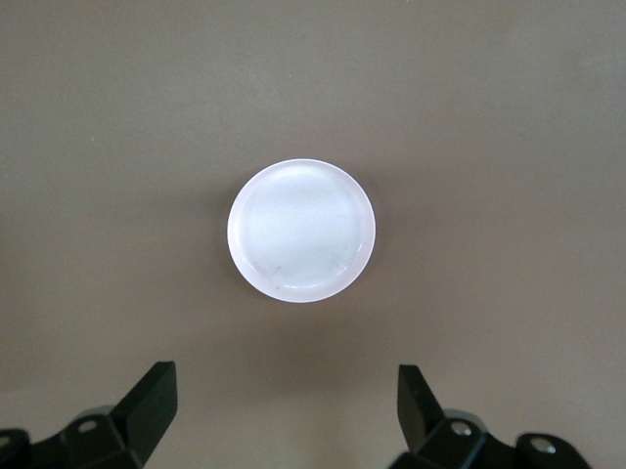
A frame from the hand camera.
**Question:** What's the camera depth reading for the plate @ (300, 219), in inches? Digits only.
**Answer:** 19.1

**Question:** The plate @ (300, 219) width, in inches? Digits only.
**Answer:** 7.3

